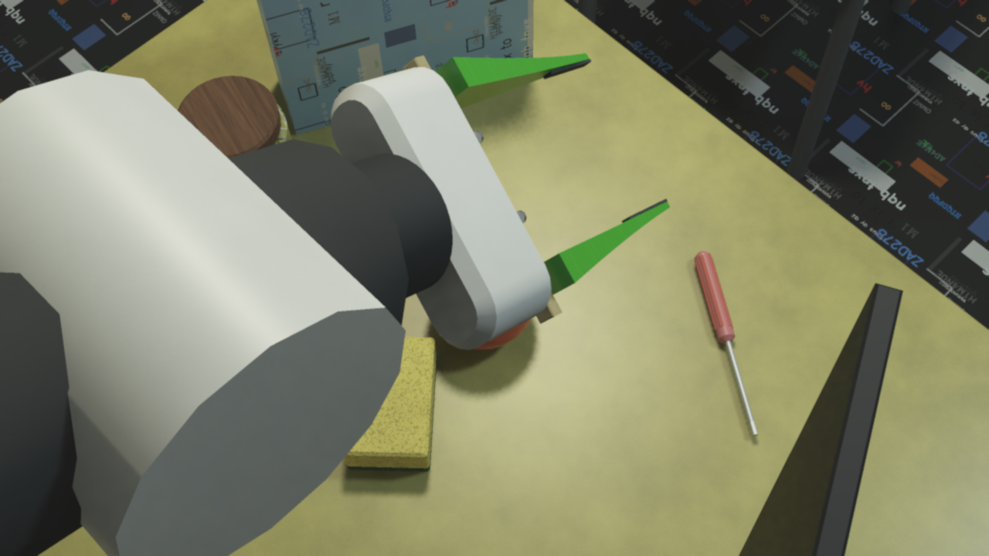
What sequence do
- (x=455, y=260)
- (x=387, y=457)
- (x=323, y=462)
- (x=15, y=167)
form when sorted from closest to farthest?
(x=15, y=167), (x=323, y=462), (x=455, y=260), (x=387, y=457)

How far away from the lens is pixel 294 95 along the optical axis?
38.51 inches

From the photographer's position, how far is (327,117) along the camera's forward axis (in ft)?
3.329

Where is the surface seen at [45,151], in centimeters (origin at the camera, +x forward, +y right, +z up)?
(35.6, -12.2, 3.4)

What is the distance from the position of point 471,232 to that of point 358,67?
21.17 inches

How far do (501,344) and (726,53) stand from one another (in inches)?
52.93

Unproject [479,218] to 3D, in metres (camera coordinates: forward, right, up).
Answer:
(0.471, -0.005, 0.021)

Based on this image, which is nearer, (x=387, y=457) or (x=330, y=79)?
(x=387, y=457)

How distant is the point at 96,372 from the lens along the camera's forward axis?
33.1 cm

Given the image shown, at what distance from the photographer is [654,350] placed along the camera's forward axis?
0.927m

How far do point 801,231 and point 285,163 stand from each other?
2.092 feet

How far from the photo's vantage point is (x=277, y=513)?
15.89 inches

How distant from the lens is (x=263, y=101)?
856mm

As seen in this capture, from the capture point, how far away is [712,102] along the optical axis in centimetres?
208.0

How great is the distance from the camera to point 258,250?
0.349 meters

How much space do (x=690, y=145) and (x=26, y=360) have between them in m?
0.740

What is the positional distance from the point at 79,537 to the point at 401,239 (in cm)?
53.6

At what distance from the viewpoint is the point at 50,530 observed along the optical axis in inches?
13.53

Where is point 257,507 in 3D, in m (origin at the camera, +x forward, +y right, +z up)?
(0.389, -0.070, -0.068)

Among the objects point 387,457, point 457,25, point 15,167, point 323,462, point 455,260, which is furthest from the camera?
point 457,25

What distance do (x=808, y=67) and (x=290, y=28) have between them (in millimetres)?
1368

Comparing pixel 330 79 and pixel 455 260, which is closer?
pixel 455 260
